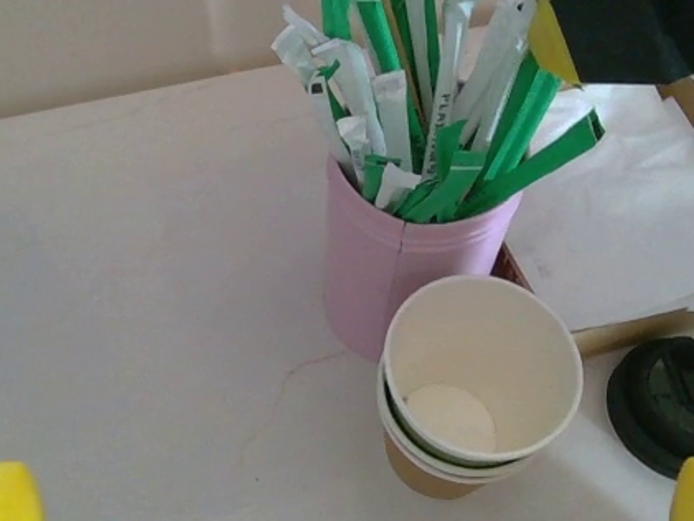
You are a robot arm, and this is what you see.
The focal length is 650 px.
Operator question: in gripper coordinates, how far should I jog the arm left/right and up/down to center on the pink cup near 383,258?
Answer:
0.6 inches right, 2.9 inches down
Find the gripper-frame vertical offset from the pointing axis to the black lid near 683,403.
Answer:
7.0 inches down
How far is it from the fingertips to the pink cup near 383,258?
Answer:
approx. 9.4 inches
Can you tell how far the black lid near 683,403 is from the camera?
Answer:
approx. 15.2 inches
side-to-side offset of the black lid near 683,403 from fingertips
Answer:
7.9 inches right
